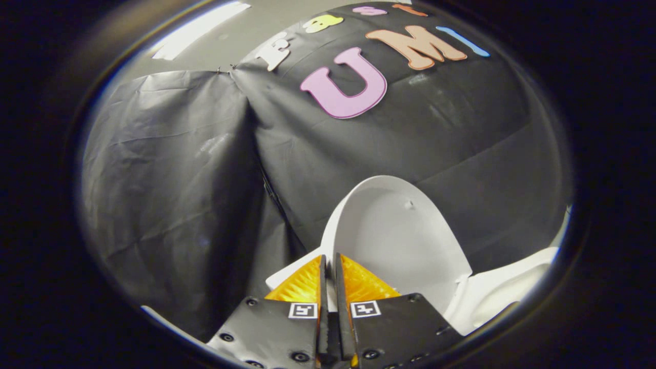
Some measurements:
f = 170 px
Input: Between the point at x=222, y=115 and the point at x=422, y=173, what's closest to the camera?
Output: The point at x=422, y=173 is closer.
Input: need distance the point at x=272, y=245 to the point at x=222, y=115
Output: Roughly 76 cm.
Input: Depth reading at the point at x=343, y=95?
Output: I'd estimate 53 cm.
